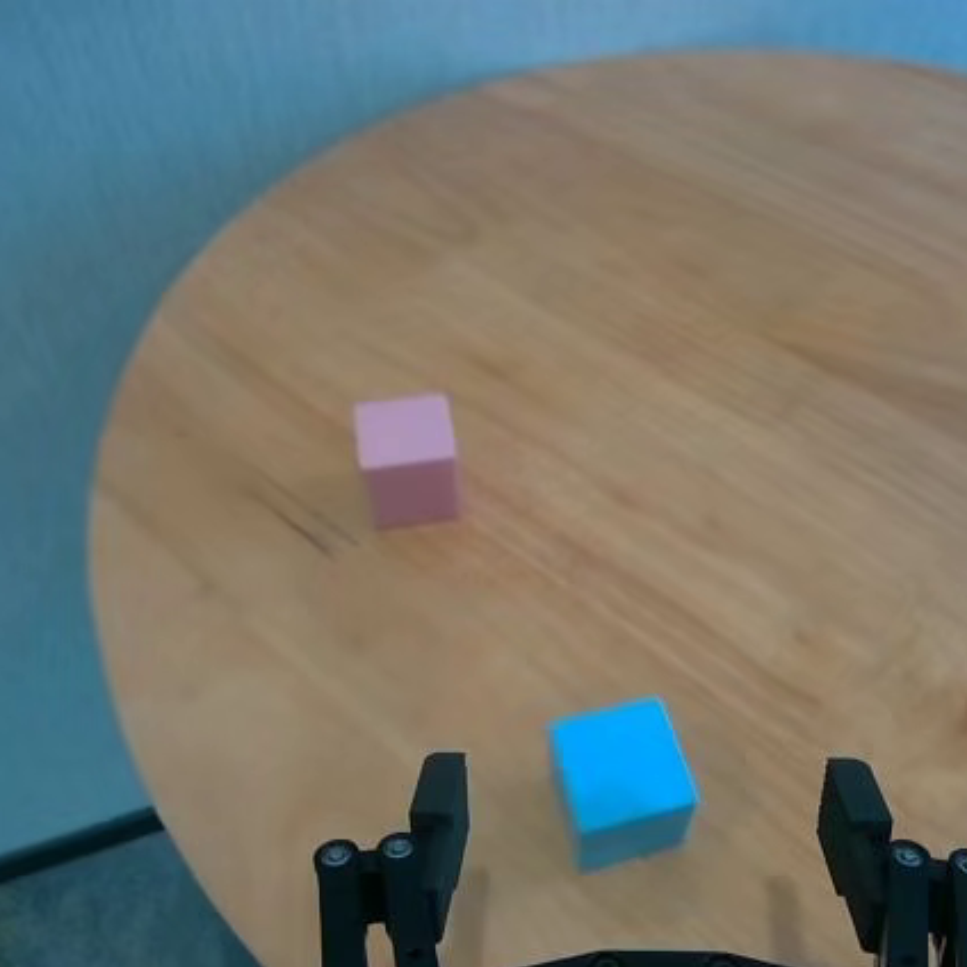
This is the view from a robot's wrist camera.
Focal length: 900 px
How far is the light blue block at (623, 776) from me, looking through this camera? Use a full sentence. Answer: The distance from the camera to the light blue block at (623, 776) is 217 mm.
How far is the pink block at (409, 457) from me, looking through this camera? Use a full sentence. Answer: The distance from the camera to the pink block at (409, 457) is 281 mm.
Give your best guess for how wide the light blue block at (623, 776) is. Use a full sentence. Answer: For the light blue block at (623, 776), the width is 32 mm.
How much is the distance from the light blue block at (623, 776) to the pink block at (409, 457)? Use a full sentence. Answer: The estimated distance from the pink block at (409, 457) to the light blue block at (623, 776) is 124 mm.
